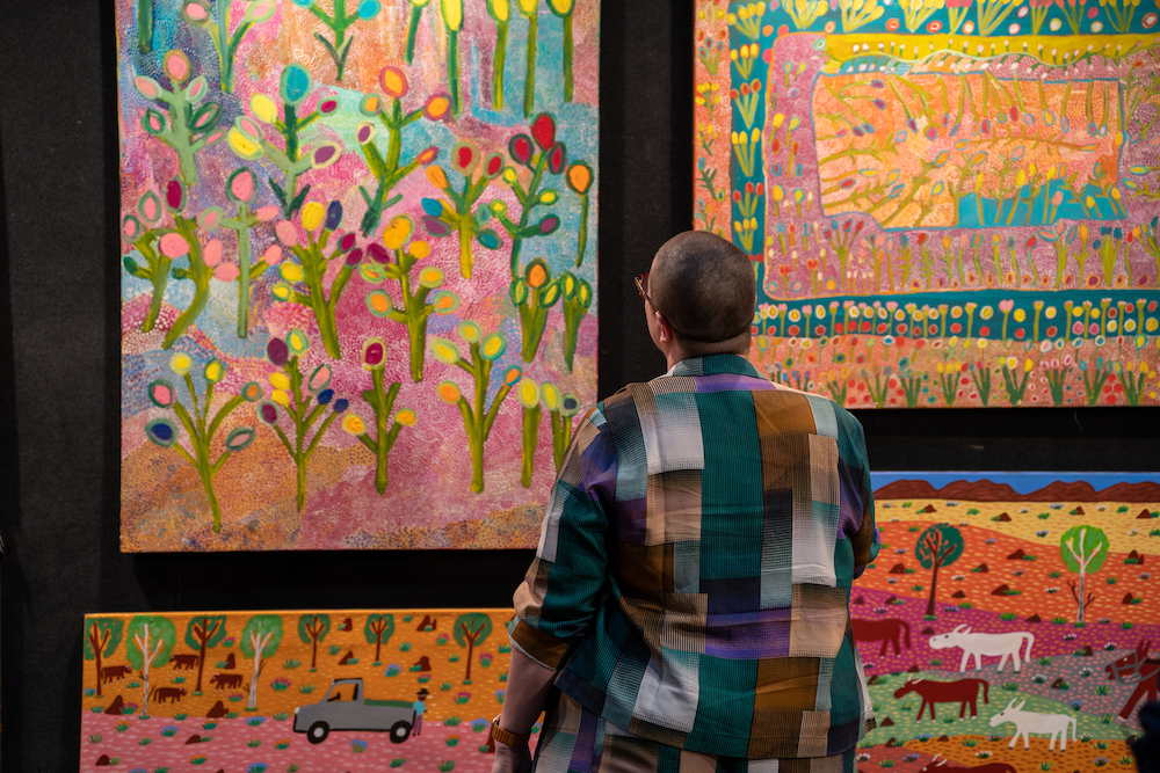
(1) Where along the depth axis is the patchwork plaid shirt, counting from the camera in centimetres?
Solution: It's roughly 158 centimeters from the lens.
(2) Where along the depth axis is pixel (x=799, y=486), counting from the camera in centimetres?
Solution: It's roughly 161 centimeters from the lens.
(3) Where along the depth axis is pixel (x=132, y=64), counting from the camera in centimetres?
Solution: It's roughly 237 centimeters from the lens.
(4) Where along the depth axis is pixel (x=625, y=573), counting from the camera in centimetres?
Solution: It's roughly 163 centimeters from the lens.
(5) Where along the depth axis is pixel (x=709, y=570), counting from the camera in centimetres?
Solution: It's roughly 158 centimeters from the lens.
